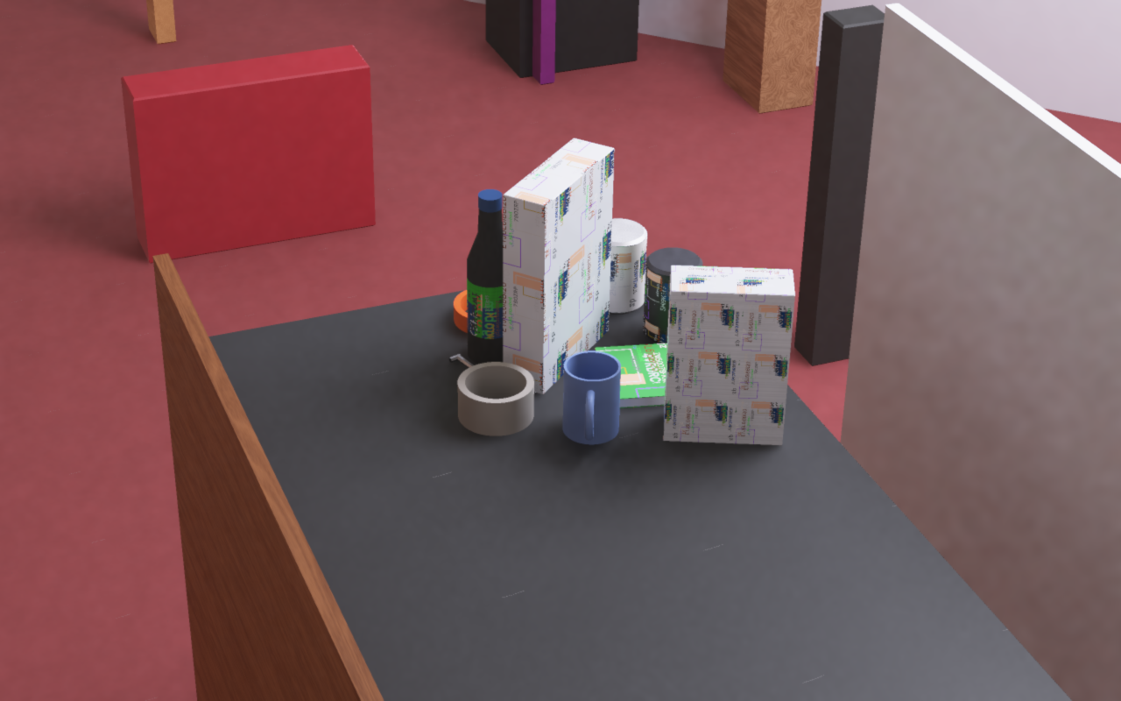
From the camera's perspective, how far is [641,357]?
2668mm

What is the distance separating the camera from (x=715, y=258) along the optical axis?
177.72 inches

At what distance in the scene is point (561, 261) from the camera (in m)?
2.56

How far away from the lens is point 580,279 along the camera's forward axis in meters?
2.62

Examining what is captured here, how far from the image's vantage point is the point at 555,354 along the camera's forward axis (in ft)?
8.59

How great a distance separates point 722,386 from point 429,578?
442 mm

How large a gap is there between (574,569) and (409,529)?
201 mm

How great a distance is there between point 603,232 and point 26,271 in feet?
7.00

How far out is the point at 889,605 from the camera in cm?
226.6

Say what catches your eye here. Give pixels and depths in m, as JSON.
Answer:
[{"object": "bottle", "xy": [486, 282], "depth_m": 2.610}]

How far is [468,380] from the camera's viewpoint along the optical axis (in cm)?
256.7

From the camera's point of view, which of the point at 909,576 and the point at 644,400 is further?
the point at 644,400

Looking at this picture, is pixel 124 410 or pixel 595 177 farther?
pixel 124 410

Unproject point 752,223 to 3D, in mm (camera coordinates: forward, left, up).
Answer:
(4658, -431, 286)

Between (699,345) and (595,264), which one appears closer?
(699,345)

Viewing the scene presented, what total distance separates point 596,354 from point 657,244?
2052 millimetres

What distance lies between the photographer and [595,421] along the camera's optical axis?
2506 millimetres

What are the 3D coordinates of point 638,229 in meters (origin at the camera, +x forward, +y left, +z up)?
(2.763, -0.104, 0.161)
